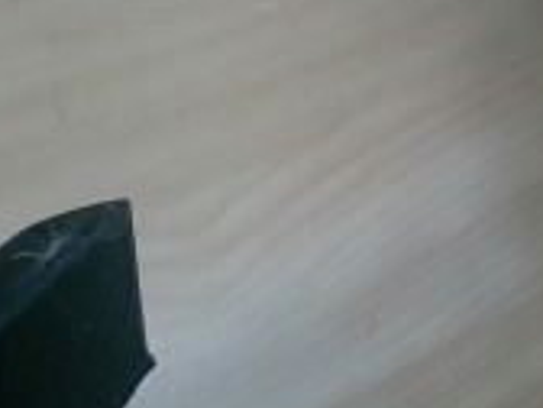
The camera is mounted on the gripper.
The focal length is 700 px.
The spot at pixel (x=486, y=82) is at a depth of 25.4 centimeters.
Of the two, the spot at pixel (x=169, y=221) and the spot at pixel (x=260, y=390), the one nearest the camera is the spot at pixel (x=260, y=390).
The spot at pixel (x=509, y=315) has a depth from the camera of 20.8 centimeters.
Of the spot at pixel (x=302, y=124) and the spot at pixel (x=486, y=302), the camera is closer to the spot at pixel (x=486, y=302).
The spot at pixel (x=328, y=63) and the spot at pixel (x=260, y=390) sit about 12.7 centimeters from each other.
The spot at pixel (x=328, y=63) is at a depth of 27.0 centimeters.
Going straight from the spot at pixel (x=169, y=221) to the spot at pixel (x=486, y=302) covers 10.8 centimeters.
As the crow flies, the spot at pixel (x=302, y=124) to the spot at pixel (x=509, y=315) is 10.1 centimeters.
